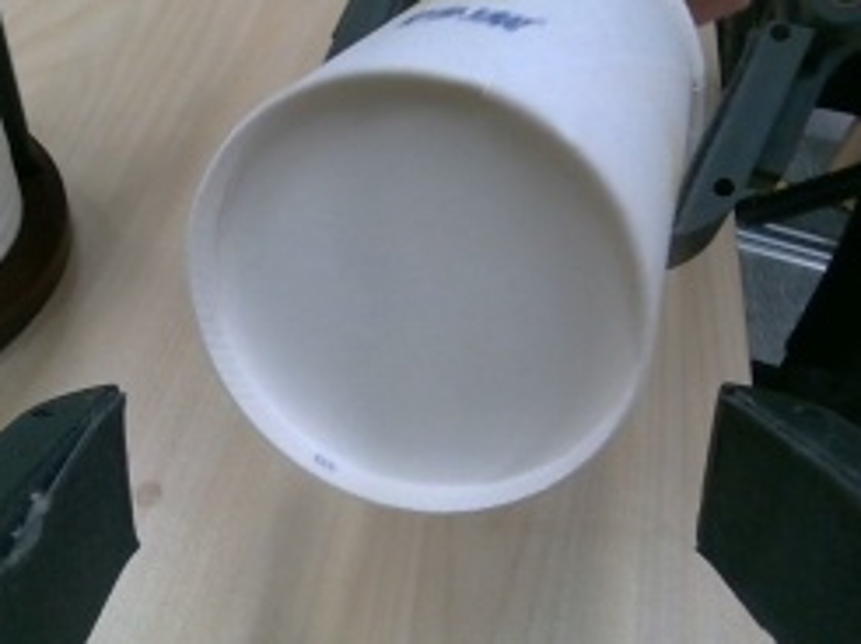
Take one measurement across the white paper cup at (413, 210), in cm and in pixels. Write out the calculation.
True size ~ 4.8 cm
Edges: (212, 169), (662, 261)
Apparent size = sqrt((662 - 212)**2 + (261 - 169)**2) = 459 px
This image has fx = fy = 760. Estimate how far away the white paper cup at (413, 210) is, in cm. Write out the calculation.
Depth = focal length * true size / apparent size = 760 * 4.8 / 459 = 7.9 cm
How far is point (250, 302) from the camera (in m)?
0.09
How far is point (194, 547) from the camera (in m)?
0.17
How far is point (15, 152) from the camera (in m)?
0.20
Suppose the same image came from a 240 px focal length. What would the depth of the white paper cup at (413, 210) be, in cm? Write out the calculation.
Depth = focal length * true size / apparent size = 240 * 4.8 / 459 = 2.5 cm
